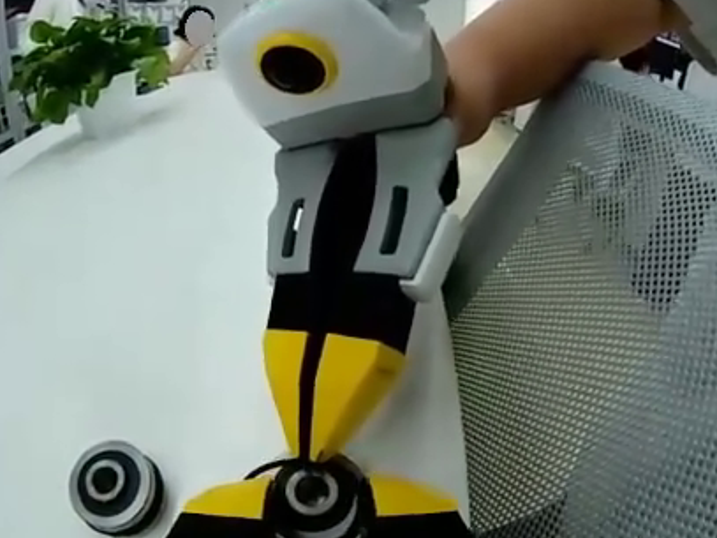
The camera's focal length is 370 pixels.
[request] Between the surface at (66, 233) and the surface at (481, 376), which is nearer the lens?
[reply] The surface at (481, 376).
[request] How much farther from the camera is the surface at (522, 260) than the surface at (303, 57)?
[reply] 0.115 m.
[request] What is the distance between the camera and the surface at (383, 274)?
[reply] 0.123 m.
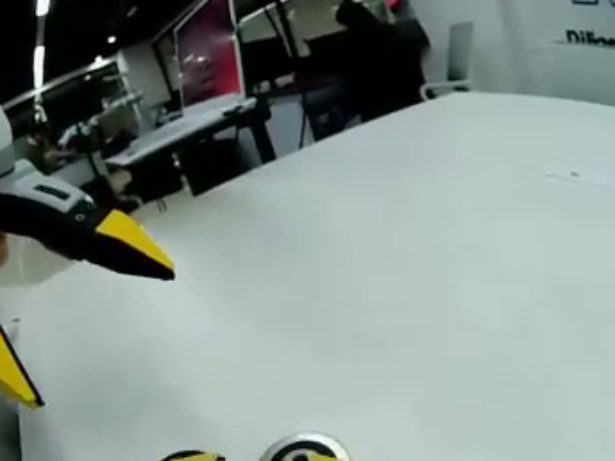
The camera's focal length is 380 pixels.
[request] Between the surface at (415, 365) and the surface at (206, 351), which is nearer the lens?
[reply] The surface at (415, 365).
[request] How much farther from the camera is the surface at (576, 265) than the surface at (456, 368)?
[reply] 0.046 m.
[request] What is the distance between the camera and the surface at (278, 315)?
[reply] 0.264 m.
